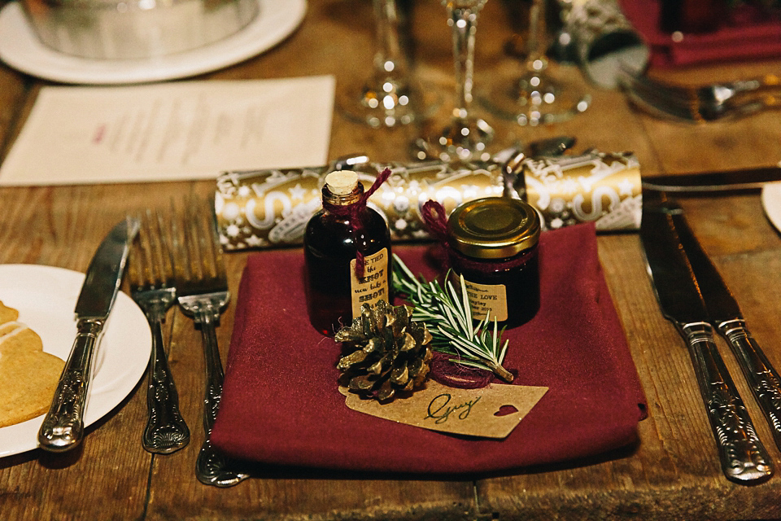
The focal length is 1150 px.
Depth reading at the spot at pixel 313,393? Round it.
57 centimetres

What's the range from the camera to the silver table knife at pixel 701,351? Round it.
59 centimetres

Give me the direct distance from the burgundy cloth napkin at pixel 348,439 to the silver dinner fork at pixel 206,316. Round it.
14 centimetres

